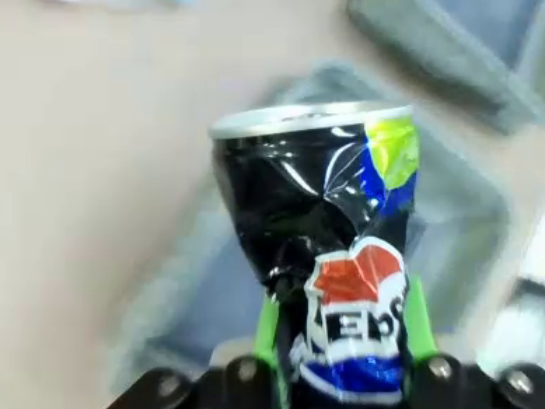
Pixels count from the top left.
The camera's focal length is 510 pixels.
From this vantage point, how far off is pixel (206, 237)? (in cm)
About 38.9 centimetres
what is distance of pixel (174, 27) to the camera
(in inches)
About 15.1 inches
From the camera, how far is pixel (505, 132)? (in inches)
About 18.5 inches
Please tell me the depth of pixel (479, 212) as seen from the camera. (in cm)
About 42.5 centimetres
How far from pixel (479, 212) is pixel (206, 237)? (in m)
About 0.237 metres
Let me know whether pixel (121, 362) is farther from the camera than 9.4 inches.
Yes
